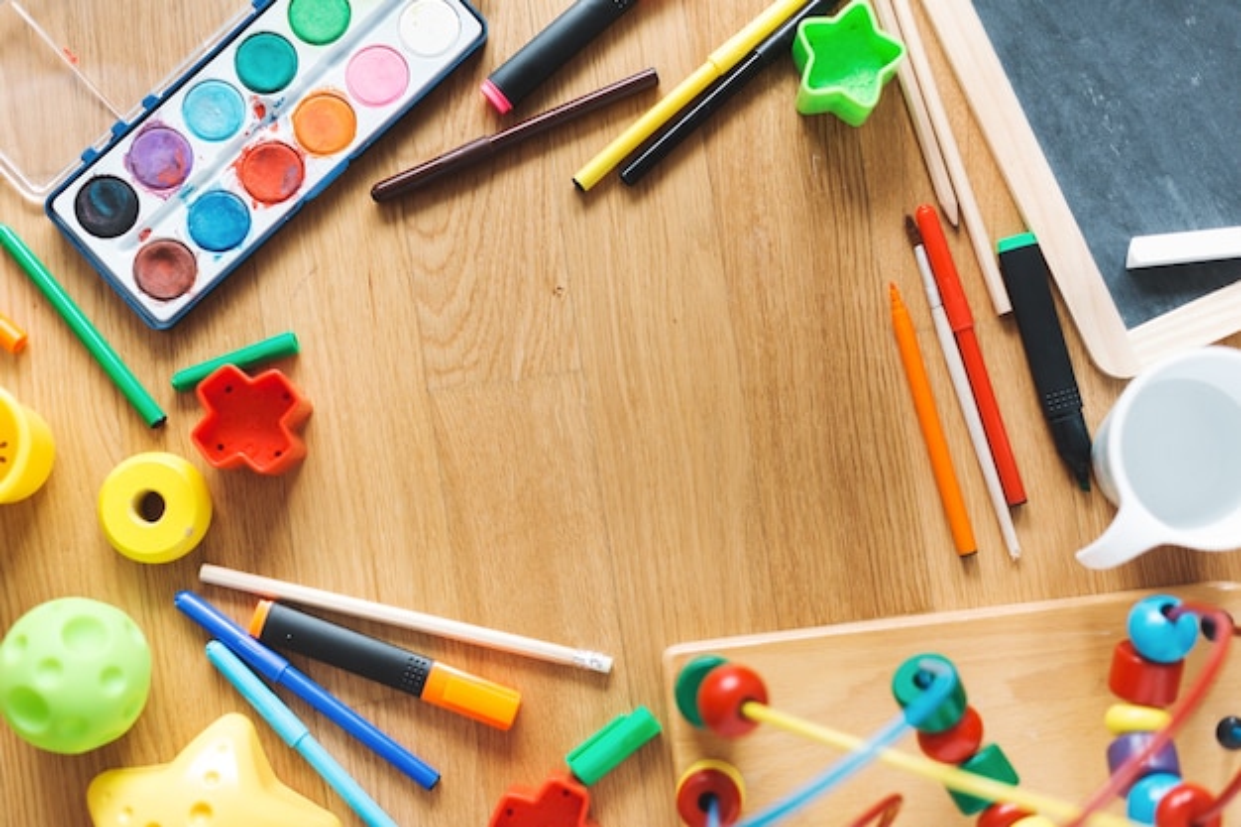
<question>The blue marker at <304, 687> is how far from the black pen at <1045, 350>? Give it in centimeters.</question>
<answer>36.0</answer>
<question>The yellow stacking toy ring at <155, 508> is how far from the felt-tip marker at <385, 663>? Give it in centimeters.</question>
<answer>12.6</answer>
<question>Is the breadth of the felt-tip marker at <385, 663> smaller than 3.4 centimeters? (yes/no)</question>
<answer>Yes.</answer>
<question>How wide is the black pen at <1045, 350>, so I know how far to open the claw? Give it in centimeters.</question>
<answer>1.9</answer>
